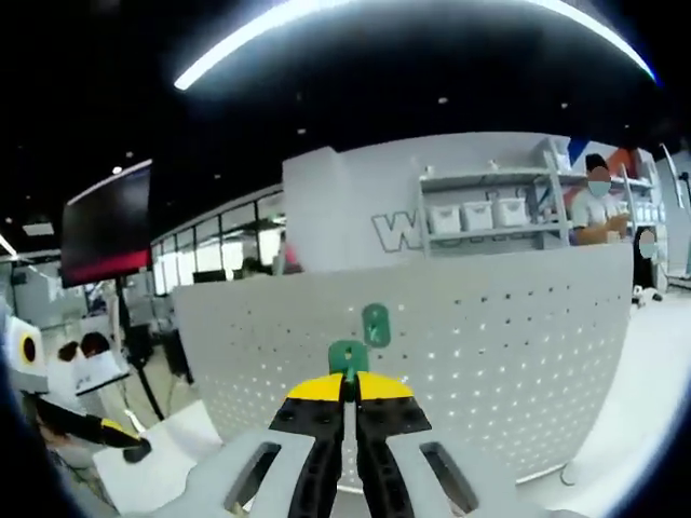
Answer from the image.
Give the depth of pixel (x=227, y=386) relative to the camera. [meters] Roughly is fine. Answer in JSON. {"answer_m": 0.30}
Give the depth of pixel (x=526, y=261) relative to the camera. [meters] Roughly is fine. Answer in JSON. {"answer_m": 0.17}
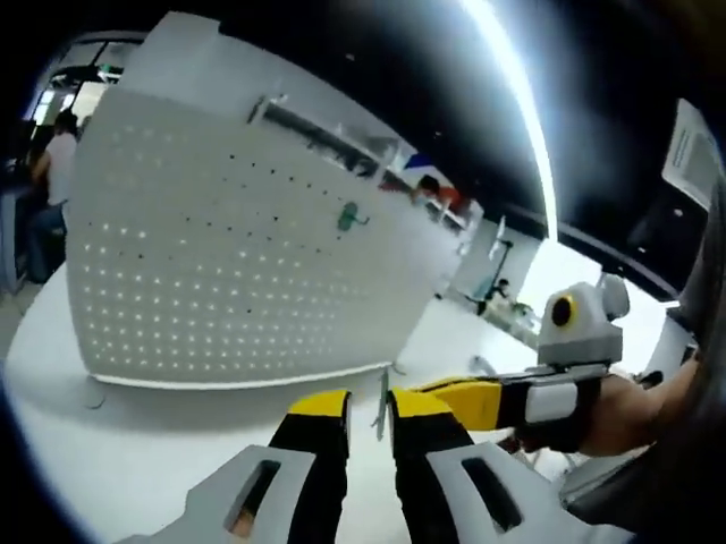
Give the depth of pixel (x=283, y=326) relative to the camera. [meters] Roughly is fine. Answer in JSON. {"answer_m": 0.35}
Give the depth of the green hook near (x=351, y=215) relative to the camera. [meters] Roughly is fine. Answer in JSON. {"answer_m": 0.34}
